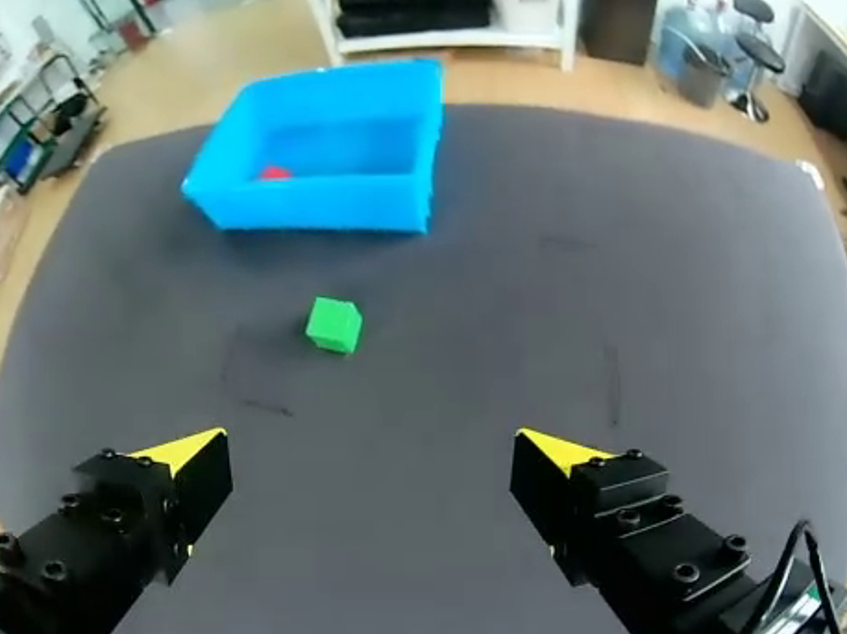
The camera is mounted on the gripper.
1. Set the gripper width for the green cube: how wide is it?
A) 3.7 centimeters B) 0.7 centimeters C) 1.2 centimeters D) 2.1 centimeters
A) 3.7 centimeters
2. I'd like the distance from the camera to the green cube.
A) 28.1 centimeters B) 56.4 centimeters
A) 28.1 centimeters
